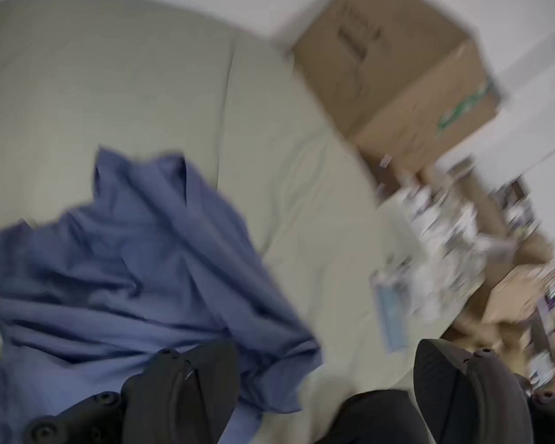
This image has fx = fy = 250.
(1) What distance is point (541, 224) from the camera at? No need to be exact. Say it as you would aloud.
Solution: One hundred sixty-three centimetres
(2) Compute the depth of point (254, 41) in camera coordinates. No need to be exact. Say it as you would aloud.
Solution: Seventy-six centimetres
(3) Does the gap between the lens and point (509, 301) exceed 200 centimetres?
Solution: Nope
(4) Figure out the depth difference between point (476, 204) and the closer point (268, 386)
No need to be exact. Say it as you would aloud.
Solution: One hundred centimetres
(5) Could you estimate how far point (152, 284) is from the camera? No need to be exact. Say it as you would aloud.
Solution: Twenty-four centimetres
(6) Estimate, in the real 3D scene, the distance from point (269, 256) to point (268, 386). No need to be exact. Say it as you would aloud.
Solution: Eighteen centimetres
(7) need distance point (254, 41) to point (476, 204)
No need to be exact. Say it as you would aloud.
Solution: One hundred fifty-one centimetres
(8) Based on this photo, what's the distance between point (152, 284) and point (509, 301)? No need to be exact. Say it as you would aloud.
Solution: One hundred forty-three centimetres
